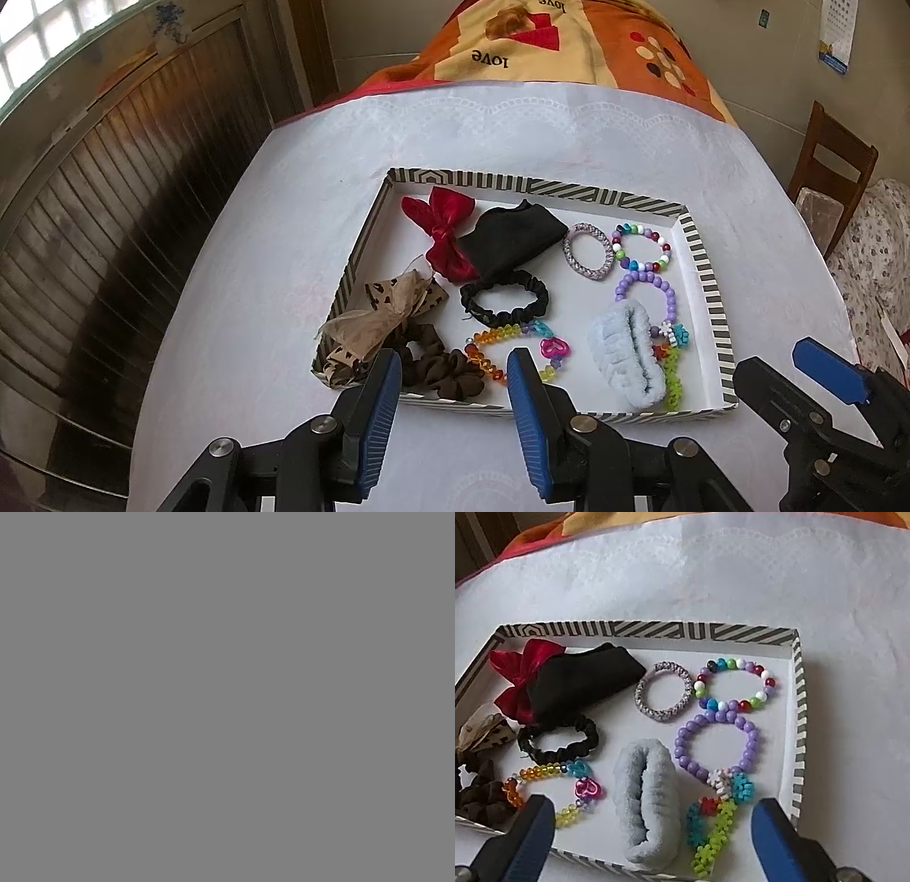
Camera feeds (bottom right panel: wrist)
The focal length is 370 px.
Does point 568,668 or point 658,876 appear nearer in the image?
point 658,876

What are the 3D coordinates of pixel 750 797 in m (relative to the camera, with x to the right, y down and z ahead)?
(0.048, 0.070, 0.251)

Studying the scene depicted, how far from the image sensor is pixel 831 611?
14.68 inches

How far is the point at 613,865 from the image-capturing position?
0.200 meters

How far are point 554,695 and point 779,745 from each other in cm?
19.1

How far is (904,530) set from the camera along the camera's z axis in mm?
403

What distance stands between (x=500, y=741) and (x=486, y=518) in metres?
0.658

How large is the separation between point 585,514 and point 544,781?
14.97 inches

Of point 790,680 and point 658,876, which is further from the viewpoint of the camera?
point 790,680

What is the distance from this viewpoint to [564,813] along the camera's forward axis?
263mm

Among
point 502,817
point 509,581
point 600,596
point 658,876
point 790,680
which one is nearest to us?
point 658,876

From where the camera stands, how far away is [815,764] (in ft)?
0.889

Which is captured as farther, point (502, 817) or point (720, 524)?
point (720, 524)

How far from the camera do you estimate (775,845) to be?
0.097 m

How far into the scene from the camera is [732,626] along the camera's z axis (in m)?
0.334

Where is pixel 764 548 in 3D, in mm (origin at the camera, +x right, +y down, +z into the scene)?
(98, -172, 402)

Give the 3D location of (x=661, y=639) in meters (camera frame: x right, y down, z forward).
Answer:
(-0.021, -0.056, 0.363)

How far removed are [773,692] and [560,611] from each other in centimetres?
26.5

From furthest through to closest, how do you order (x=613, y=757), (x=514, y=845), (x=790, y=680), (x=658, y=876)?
(x=790, y=680) → (x=613, y=757) → (x=658, y=876) → (x=514, y=845)

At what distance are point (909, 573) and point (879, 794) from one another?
0.955 feet

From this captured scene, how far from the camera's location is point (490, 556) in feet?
2.436

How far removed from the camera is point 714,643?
1.154 ft

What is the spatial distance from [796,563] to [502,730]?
1.179 feet
